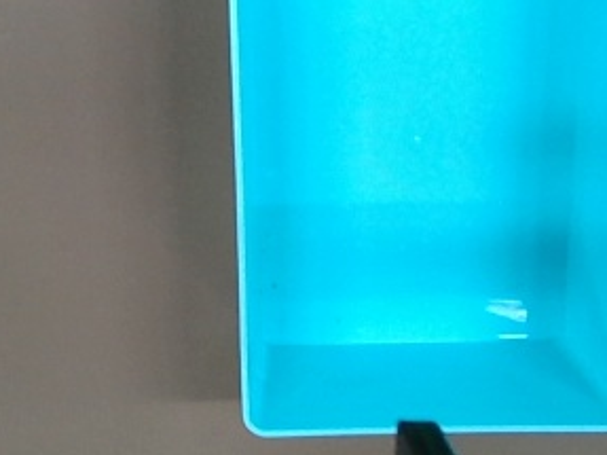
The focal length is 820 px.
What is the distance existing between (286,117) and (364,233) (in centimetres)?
9.5

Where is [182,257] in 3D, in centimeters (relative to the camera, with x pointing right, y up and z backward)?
(-8.1, -1.9, -54.5)

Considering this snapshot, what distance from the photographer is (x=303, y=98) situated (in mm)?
518

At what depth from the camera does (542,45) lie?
51.8 centimetres

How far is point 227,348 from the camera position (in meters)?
0.57

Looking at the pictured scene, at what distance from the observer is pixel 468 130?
0.54 meters

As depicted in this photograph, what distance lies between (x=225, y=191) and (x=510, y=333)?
0.712 ft

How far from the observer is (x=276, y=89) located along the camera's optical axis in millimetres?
514

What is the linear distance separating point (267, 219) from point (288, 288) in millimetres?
51

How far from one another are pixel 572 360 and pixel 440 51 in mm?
217

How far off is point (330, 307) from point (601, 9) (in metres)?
0.25

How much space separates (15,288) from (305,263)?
19.6cm

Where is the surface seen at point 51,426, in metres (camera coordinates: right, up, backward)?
(-0.178, -0.140, -0.578)

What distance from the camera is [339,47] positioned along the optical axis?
0.51 m

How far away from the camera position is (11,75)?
1.632ft

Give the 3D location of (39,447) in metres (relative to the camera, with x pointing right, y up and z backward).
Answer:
(-0.188, -0.156, -0.582)

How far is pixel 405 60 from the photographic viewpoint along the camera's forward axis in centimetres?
51.6

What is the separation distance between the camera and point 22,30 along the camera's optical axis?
48.9 cm
